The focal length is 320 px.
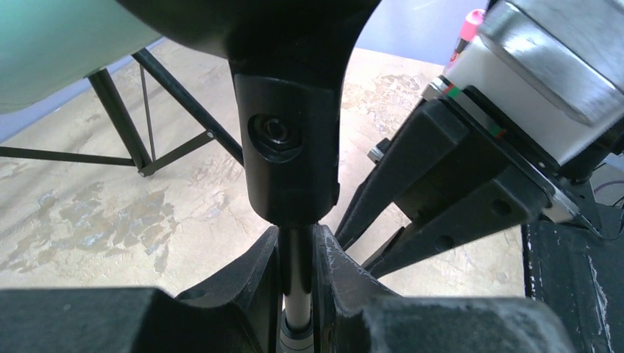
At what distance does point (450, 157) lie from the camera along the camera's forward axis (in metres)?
0.136

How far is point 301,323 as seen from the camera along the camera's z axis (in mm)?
119

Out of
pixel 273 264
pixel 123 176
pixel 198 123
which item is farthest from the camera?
pixel 198 123

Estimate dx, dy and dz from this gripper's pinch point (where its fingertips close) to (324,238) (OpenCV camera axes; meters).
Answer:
(0.011, -0.002, -0.025)

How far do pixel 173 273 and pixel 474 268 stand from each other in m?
0.324

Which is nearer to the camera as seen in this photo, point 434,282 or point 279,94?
point 279,94

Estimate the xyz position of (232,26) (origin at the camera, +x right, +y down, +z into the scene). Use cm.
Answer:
(-1.6, -3.0, 6.1)

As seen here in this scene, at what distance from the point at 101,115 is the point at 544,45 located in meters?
0.581

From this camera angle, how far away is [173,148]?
1.486 ft

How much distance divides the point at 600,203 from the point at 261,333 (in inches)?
19.59

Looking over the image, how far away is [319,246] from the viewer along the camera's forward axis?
0.375 feet

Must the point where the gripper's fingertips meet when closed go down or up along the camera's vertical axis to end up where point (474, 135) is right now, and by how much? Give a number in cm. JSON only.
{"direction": "up", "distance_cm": 4.2}

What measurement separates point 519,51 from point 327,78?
0.062 meters

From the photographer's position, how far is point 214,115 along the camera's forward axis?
50.7 cm

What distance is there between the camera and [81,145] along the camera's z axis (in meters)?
0.450

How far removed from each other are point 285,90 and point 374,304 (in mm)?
53

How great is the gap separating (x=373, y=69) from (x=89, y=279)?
0.556 metres

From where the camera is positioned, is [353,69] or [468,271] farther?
[353,69]

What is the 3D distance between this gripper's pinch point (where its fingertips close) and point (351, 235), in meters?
0.034

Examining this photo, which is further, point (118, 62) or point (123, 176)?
point (118, 62)

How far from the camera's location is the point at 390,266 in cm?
16.3

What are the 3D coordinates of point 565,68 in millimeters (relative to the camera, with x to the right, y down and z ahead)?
(68, -30, 86)

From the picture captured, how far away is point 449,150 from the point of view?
12.7cm

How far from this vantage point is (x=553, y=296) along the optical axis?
32.1 centimetres

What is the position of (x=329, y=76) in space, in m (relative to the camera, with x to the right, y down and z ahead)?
(0.003, -0.024, 0.072)

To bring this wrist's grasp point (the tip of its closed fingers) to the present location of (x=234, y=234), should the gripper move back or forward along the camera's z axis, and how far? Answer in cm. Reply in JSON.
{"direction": "forward", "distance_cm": 21.5}

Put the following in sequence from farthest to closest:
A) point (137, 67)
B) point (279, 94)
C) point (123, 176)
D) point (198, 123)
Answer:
1. point (137, 67)
2. point (198, 123)
3. point (123, 176)
4. point (279, 94)
